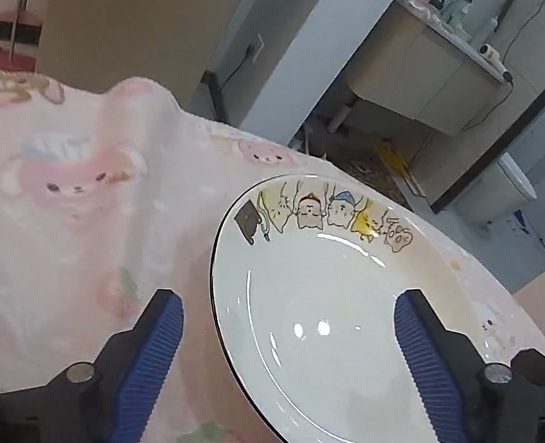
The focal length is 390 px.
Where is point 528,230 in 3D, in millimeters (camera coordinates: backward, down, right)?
(-2928, 121, 2268)

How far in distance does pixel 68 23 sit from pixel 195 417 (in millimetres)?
1057

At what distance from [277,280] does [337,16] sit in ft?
3.753

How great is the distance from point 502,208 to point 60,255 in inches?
100.21

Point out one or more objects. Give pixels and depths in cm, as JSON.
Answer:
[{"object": "cartoon-rimmed plate", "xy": [326, 348], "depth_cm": 21.2}, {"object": "pink-clothed counter", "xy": [35, 209], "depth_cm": 17.3}]

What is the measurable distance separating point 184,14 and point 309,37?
43.6 cm

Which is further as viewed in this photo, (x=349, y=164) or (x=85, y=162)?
(x=349, y=164)

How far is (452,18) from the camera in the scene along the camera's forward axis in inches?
62.52

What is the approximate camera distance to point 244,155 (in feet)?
0.947

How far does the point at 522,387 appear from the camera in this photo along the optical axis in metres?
0.066

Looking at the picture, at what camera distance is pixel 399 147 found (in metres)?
2.255

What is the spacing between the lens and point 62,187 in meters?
0.190

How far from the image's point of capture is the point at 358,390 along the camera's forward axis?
20.3cm

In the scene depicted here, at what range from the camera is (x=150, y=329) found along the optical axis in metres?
0.095

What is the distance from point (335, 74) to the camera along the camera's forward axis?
1.320 metres

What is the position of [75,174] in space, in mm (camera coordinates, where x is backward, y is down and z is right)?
(-198, -25, -112)

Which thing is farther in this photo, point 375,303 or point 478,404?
point 375,303

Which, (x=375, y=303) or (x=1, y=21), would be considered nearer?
(x=375, y=303)
